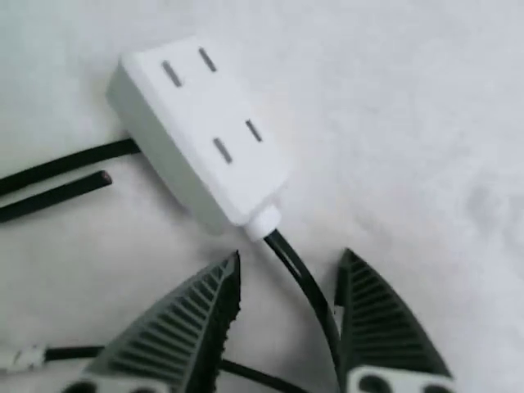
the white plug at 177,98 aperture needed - 3.3 cm
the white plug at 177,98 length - 5.9 cm
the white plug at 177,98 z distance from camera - 9.6 cm
